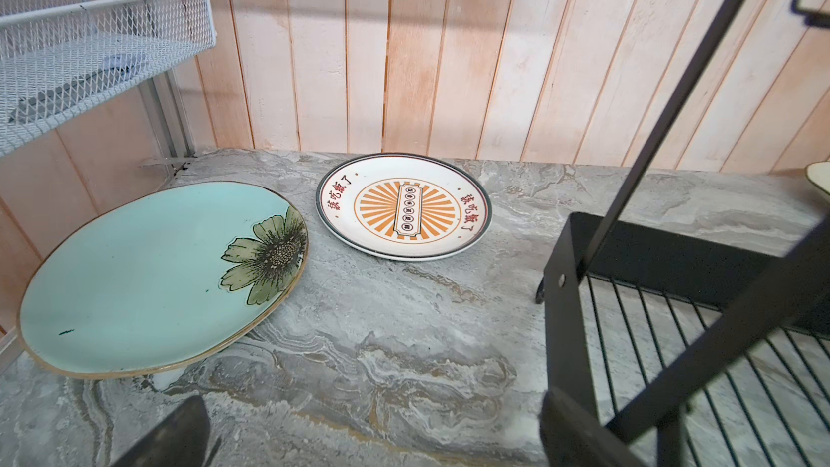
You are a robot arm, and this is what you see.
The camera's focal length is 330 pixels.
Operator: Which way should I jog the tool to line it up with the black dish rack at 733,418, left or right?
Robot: right
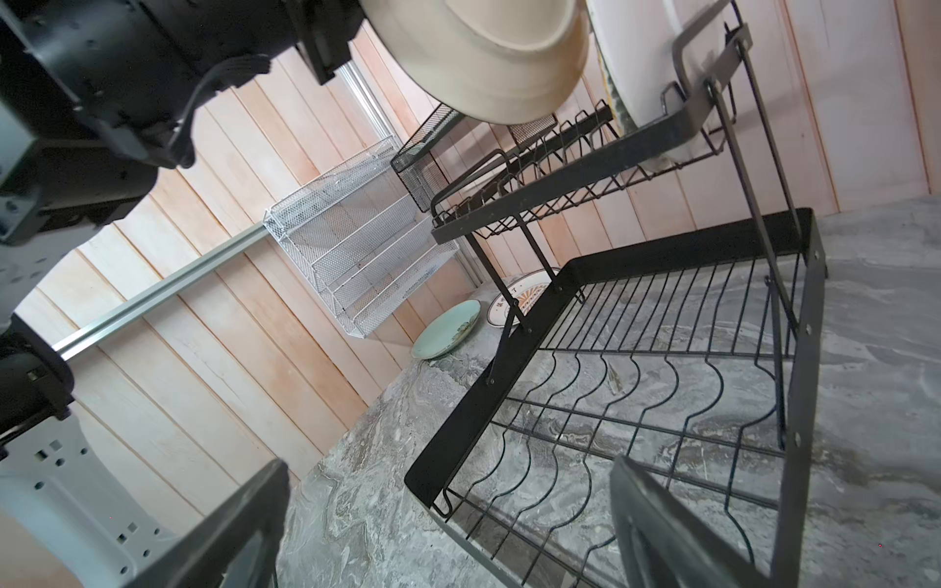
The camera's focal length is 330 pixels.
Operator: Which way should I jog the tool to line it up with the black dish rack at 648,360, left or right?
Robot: right
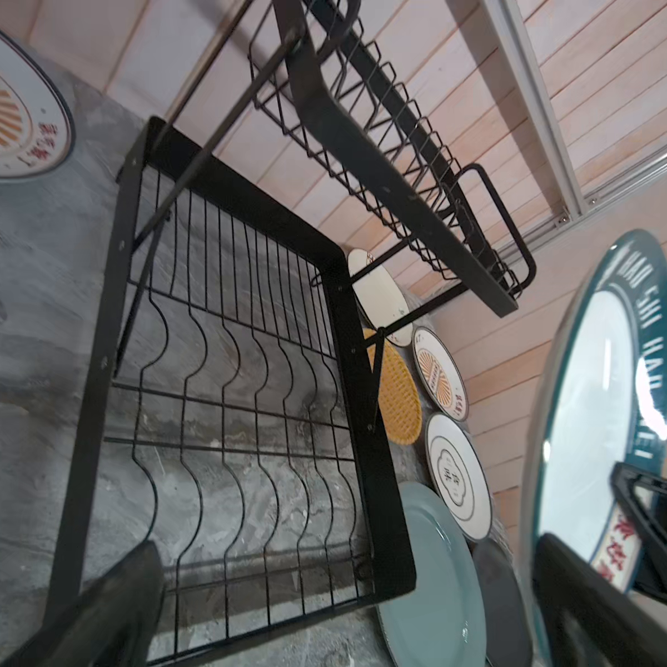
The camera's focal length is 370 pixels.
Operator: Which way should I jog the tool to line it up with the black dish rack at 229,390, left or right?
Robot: left
